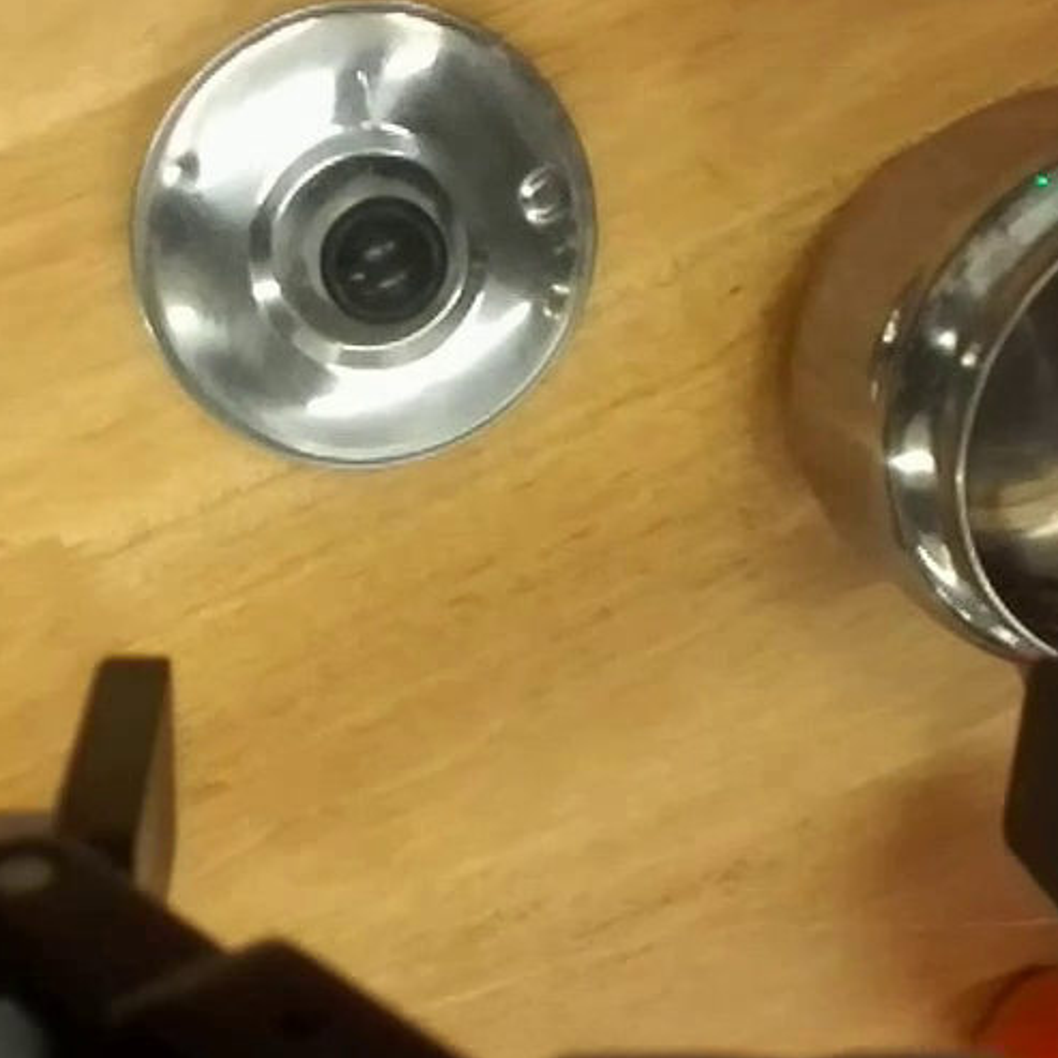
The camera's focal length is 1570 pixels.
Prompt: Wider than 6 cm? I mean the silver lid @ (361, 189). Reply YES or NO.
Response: YES

